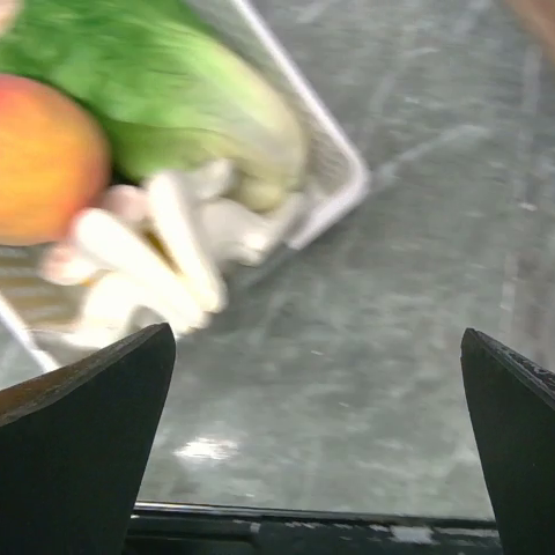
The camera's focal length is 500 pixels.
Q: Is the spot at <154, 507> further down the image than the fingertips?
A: yes
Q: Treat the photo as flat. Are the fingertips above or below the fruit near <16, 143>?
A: below
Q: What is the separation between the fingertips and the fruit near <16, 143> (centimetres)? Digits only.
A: 16.9
